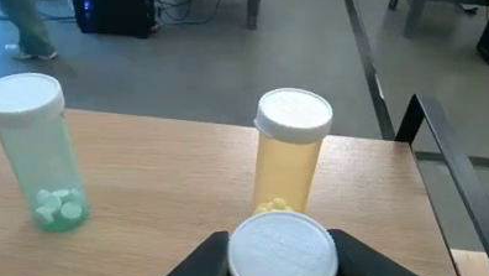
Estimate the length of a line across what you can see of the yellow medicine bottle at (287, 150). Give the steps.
True size ≈ 2.2 cm
Edges: (258, 150), (318, 151)
Size in pixels = √((318 − 258)² + (151 − 150)²) = 60 px
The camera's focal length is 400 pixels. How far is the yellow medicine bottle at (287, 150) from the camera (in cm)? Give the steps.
Distance from the camera = focal length × true size ÷ size in pixels = 400 × 2.2 ÷ 60 = 14.7 cm
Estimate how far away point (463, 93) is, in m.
2.384
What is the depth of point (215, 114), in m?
2.029
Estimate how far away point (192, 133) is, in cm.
23.0
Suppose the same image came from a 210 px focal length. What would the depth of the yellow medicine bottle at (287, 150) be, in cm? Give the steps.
Distance from the camera = focal length × true size ÷ size in pixels = 210 × 2.2 ÷ 60 = 7.7 cm
